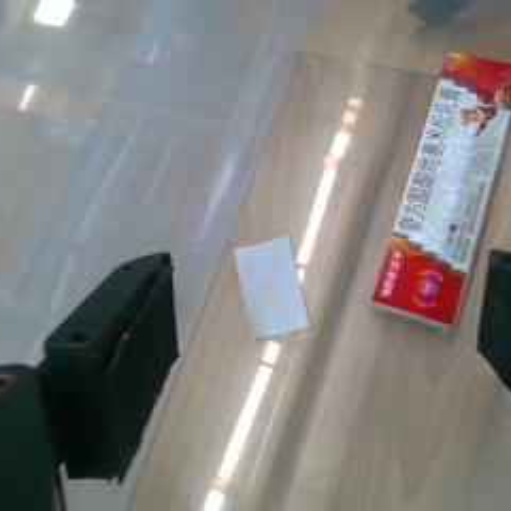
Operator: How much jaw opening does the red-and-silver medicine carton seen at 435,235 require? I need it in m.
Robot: 0.037
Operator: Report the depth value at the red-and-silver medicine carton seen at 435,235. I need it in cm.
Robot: 22.2
